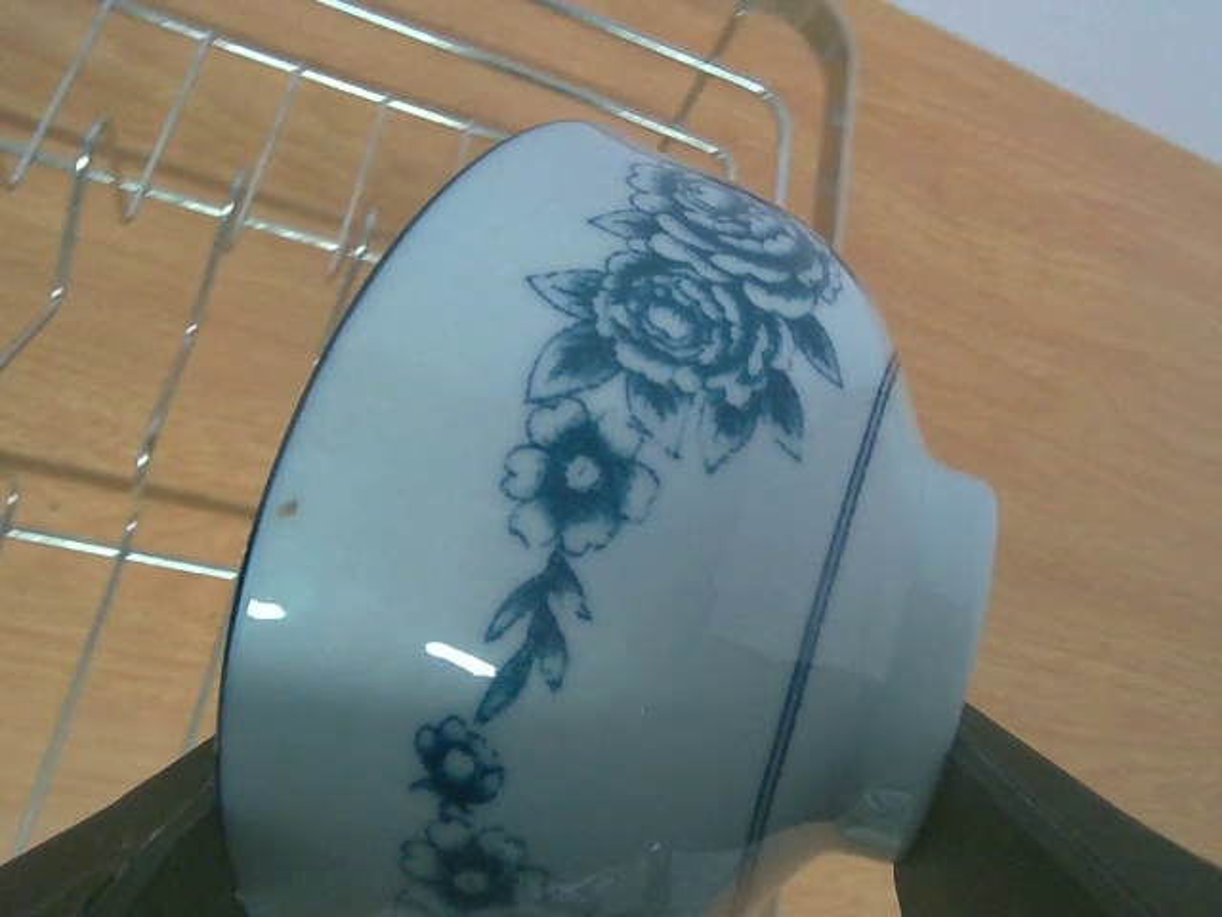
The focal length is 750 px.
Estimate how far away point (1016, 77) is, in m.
0.407
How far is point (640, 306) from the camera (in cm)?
6.8
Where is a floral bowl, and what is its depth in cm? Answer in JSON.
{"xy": [611, 554], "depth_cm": 6.2}
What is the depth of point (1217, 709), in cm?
35.0
